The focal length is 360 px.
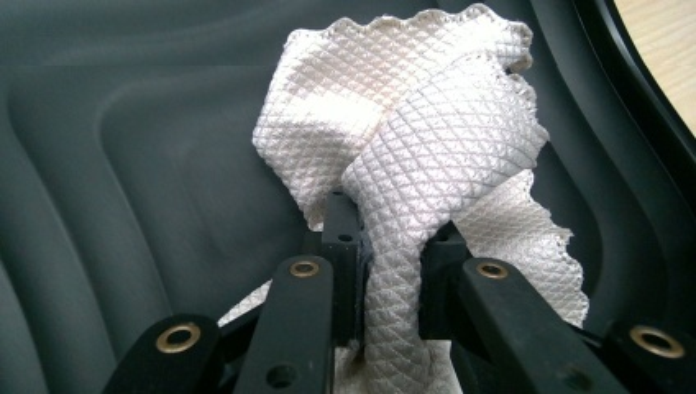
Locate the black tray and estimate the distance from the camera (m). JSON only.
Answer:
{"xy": [123, 164], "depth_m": 0.183}

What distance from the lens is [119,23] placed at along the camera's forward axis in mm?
200

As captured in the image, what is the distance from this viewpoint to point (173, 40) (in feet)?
0.666

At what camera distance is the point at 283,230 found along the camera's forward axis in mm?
190

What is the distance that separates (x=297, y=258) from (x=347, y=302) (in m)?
0.015

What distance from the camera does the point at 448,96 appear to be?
0.086 metres

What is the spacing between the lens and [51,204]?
0.175 metres

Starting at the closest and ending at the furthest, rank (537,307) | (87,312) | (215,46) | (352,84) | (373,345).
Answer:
(537,307)
(373,345)
(352,84)
(87,312)
(215,46)

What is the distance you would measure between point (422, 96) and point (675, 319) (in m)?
0.259

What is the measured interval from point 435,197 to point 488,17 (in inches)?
2.76

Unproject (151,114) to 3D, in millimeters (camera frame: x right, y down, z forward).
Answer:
(-105, -45, 190)

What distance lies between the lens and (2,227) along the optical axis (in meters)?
0.168

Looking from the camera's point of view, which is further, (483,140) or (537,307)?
(483,140)

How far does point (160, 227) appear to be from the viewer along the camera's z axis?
179 millimetres

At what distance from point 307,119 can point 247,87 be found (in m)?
0.100

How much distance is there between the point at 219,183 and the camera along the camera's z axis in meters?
0.187

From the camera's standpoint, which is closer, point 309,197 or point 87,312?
point 309,197

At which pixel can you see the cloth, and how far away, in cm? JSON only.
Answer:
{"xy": [435, 140], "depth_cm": 8.4}

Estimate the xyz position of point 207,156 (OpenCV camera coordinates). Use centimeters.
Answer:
(-7.5, -2.2, 19.0)
